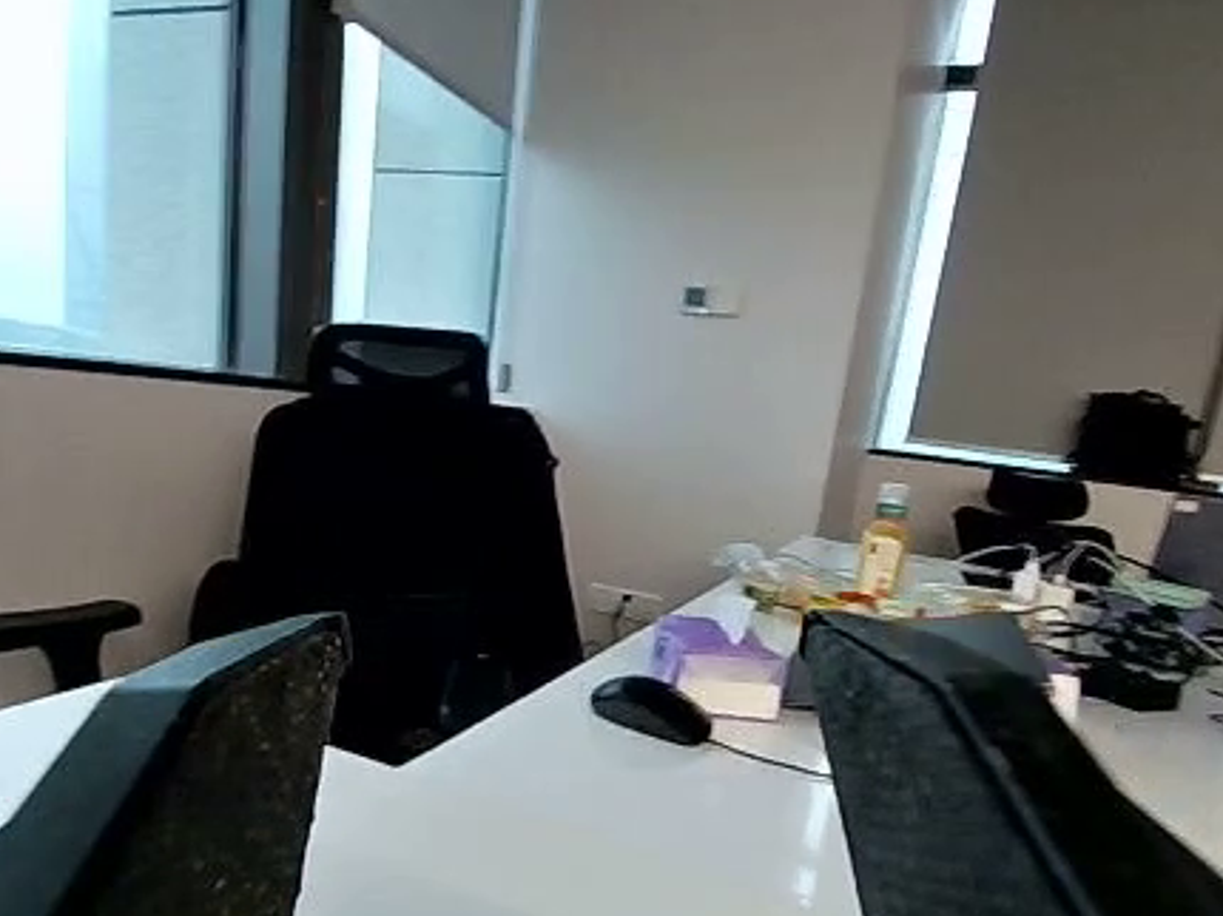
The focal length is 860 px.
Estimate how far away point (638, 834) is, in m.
0.53
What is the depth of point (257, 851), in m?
0.08
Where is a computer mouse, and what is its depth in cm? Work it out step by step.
Pixel: (647, 706)
Opposite edges: (597, 688), (710, 726)
Apparent size = √((710 − 597)² + (726 − 688)²) = 119 px
True size ≈ 9.5 cm
Distance from the camera = focal length × true size / apparent size = 860 × 9.5 / 119 = 68.7 cm
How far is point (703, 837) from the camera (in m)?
0.53
